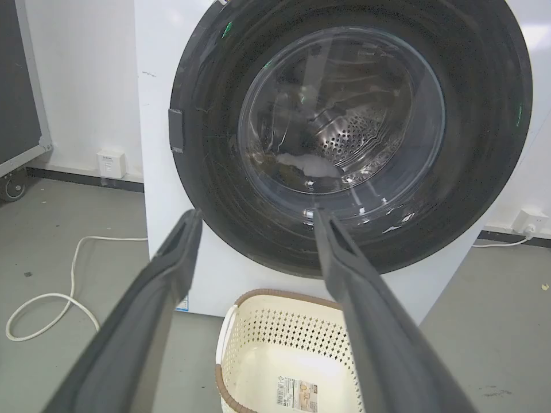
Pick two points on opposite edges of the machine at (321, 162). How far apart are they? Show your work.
Real size ≈ 55.9 cm
Opposite edges: (143, 162), (519, 162)
Size in the image = 519 - 143 = 376 px
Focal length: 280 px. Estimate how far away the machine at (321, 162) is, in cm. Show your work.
Depth = focal length · real size / size in the image = 280 · 55.9 / 376 = 41.6 cm
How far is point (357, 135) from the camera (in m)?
0.46
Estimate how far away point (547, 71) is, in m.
0.37
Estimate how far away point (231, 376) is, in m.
0.53
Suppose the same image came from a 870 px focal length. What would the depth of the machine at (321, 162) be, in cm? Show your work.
Depth = focal length · real size / size in the image = 870 · 55.9 / 376 = 129.3 cm
